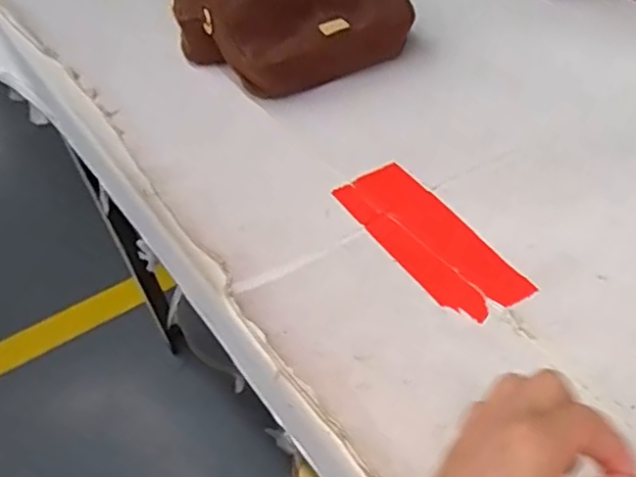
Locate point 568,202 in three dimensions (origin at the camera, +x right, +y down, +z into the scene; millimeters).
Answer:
(211, -30, 538)

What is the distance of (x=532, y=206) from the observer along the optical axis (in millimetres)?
545

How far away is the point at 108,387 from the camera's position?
151.6 centimetres

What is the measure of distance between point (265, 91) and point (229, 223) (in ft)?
0.640

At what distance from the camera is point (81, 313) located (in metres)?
1.572

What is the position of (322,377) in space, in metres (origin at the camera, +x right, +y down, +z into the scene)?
(0.004, 0.096, 0.439)

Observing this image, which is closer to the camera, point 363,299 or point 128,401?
point 363,299

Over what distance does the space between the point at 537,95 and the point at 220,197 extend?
0.309 meters

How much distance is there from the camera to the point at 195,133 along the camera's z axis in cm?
66.3

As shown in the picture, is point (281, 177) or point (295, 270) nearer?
point (295, 270)

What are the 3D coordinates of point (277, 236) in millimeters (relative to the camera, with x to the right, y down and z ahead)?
(-31, 1, 546)

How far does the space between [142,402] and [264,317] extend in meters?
1.141

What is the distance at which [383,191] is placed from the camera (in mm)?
587

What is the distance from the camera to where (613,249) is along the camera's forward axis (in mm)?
499

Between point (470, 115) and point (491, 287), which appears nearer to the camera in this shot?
point (491, 287)

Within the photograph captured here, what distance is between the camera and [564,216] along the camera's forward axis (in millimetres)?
530

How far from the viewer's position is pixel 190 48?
81.1 cm

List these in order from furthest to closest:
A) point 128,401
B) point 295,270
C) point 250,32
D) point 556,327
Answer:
point 128,401 > point 250,32 > point 295,270 > point 556,327

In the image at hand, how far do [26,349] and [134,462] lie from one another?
355mm

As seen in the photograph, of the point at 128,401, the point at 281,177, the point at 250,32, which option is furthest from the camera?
the point at 128,401

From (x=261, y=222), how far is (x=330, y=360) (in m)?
0.154

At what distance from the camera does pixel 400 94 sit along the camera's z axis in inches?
26.51

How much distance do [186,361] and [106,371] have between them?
18.4 cm
